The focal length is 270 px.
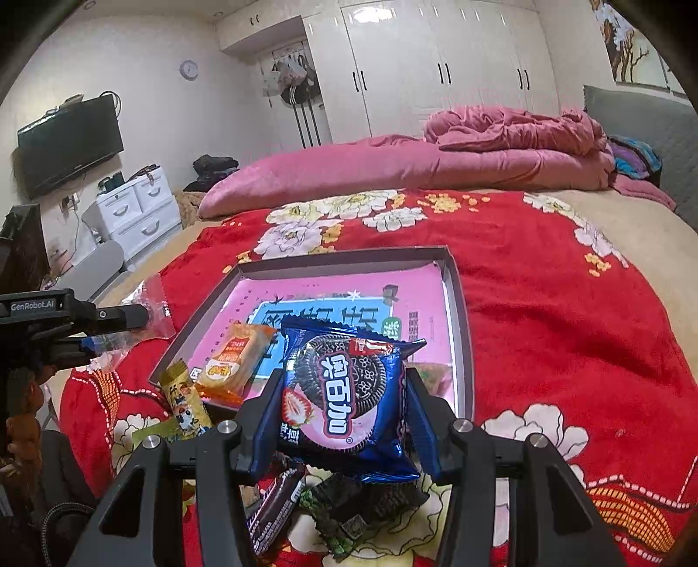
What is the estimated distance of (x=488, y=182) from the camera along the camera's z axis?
22.55 inches

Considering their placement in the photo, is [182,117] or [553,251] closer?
[553,251]

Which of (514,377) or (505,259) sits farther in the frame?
(505,259)

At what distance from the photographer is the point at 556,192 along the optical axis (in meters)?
0.543

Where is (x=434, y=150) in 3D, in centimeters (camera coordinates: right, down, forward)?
(23.5, -41.2, 59.9)

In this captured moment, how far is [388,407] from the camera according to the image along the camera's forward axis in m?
0.095

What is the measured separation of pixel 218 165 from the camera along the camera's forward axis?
6.246 feet

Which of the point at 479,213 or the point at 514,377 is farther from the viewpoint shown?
the point at 479,213

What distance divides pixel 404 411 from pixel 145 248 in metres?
1.705

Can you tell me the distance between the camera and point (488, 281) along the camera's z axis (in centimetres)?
27.2

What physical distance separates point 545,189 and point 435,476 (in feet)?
2.738

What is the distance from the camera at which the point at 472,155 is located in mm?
557

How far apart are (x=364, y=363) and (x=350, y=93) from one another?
2785 millimetres

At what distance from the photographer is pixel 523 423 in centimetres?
14.4

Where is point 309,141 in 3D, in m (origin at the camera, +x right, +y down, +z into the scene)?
(-0.468, -2.079, 2.929)

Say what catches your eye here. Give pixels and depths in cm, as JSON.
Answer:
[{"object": "blue cookie packet", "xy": [349, 393], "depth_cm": 10.0}, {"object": "shallow grey box", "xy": [458, 305], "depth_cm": 23.8}, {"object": "orange wrapped cake", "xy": [236, 358], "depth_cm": 23.3}, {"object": "red floral blanket", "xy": [567, 305], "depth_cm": 20.6}]

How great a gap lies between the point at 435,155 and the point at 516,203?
286 mm

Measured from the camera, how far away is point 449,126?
74.8 cm
